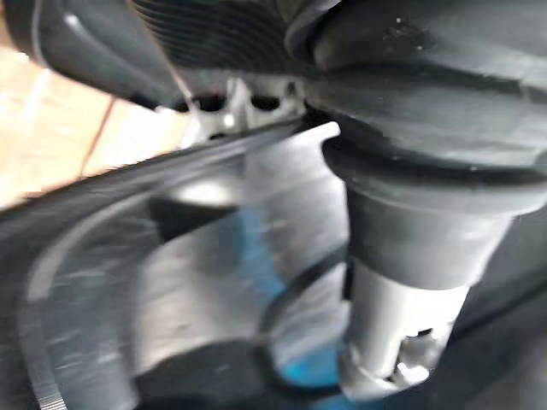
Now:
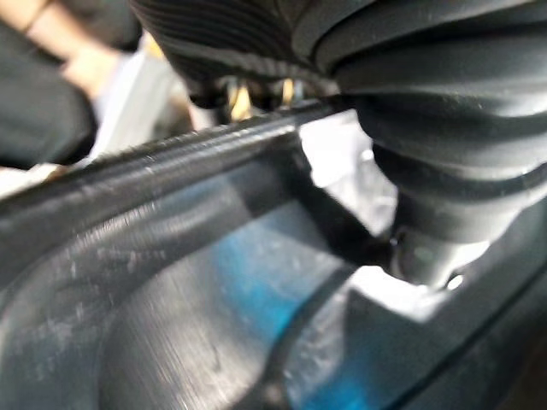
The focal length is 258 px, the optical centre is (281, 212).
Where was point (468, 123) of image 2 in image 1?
on the gripper
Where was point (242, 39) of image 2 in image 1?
on the gripper
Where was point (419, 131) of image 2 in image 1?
on the gripper
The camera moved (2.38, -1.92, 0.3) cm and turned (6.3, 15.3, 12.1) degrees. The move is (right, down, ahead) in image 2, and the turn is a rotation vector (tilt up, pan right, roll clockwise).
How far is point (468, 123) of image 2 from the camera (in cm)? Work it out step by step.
Match in image 1: it moves with the camera, so can't triangulate
Depth ≈ 5.2 cm
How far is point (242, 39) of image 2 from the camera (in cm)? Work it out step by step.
Match in image 1: it moves with the camera, so can't triangulate
Depth ≈ 6.9 cm
